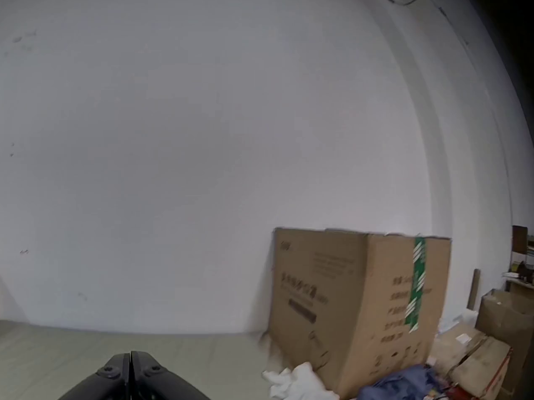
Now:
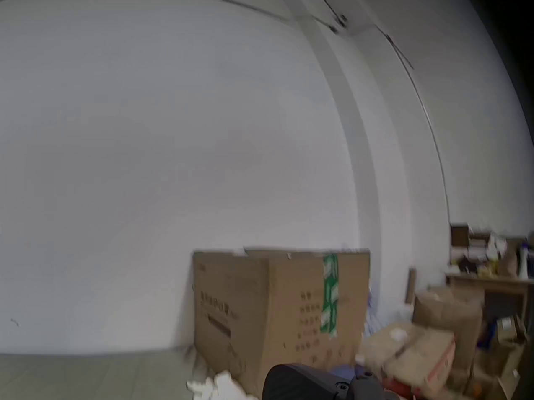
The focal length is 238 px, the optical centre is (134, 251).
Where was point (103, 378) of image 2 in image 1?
[174, 360]
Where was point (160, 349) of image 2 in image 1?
[234, 333]
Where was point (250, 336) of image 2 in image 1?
[339, 322]
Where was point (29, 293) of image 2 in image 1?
[100, 267]
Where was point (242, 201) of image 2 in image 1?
[323, 178]
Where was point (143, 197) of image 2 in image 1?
[223, 169]
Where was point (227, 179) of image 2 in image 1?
[308, 153]
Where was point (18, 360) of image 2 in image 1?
[83, 335]
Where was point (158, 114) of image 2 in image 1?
[233, 83]
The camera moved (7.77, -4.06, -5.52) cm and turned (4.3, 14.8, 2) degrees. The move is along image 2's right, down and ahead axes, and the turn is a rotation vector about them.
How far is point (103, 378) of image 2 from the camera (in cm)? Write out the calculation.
Same point in image 1: (174, 360)
Lens distortion: too large to triangulate
Depth ~ 86.5 cm
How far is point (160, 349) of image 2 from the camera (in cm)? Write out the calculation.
Same point in image 1: (234, 333)
Lens distortion: too large to triangulate
Depth ~ 113.2 cm
